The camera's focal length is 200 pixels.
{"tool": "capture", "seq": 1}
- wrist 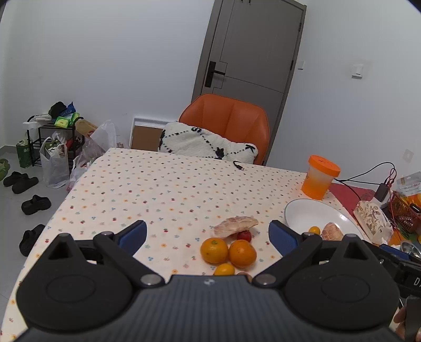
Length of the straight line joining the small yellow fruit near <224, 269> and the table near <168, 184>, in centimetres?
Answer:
23.7 centimeters
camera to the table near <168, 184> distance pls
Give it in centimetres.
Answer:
41.8 centimeters
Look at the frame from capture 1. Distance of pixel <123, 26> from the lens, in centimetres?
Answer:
117.4 centimeters
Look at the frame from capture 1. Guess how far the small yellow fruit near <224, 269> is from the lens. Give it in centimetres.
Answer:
23.2 centimeters
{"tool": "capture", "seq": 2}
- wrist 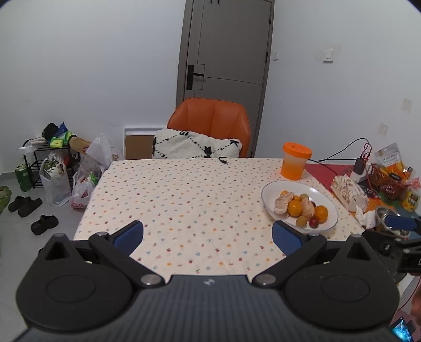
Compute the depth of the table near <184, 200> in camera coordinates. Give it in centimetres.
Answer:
46.4 centimeters
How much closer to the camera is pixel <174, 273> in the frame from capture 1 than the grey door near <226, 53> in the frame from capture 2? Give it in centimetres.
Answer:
130.9 centimeters
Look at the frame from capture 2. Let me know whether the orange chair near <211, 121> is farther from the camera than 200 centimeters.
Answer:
no
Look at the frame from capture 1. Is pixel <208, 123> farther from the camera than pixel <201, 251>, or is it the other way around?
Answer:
pixel <208, 123>
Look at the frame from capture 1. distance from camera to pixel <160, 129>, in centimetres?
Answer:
158.7 centimeters
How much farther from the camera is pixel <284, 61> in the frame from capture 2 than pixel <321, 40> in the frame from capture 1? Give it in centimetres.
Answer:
30.9 centimeters
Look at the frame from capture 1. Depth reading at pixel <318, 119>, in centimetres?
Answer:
124.2 centimeters
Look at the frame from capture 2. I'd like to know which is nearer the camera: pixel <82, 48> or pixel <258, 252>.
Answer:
pixel <258, 252>
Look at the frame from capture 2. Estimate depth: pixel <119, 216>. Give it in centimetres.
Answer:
38.3 centimeters
